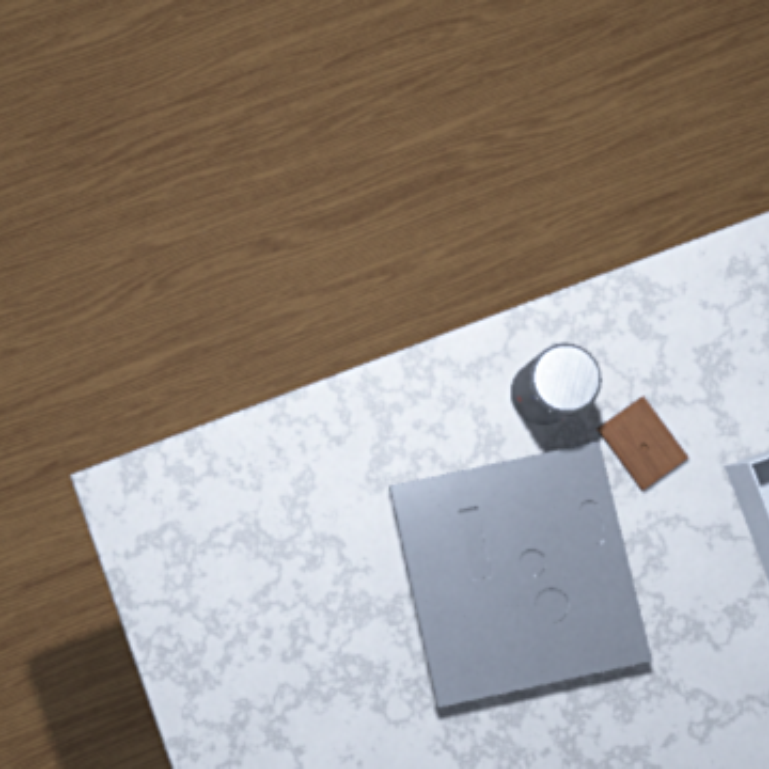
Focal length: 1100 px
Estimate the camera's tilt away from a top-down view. 8°
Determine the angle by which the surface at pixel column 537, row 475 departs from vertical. 90°
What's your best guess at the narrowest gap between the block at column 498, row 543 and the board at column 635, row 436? 11 mm
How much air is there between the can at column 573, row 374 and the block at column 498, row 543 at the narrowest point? 27 mm
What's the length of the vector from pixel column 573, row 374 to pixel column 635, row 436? 150 mm
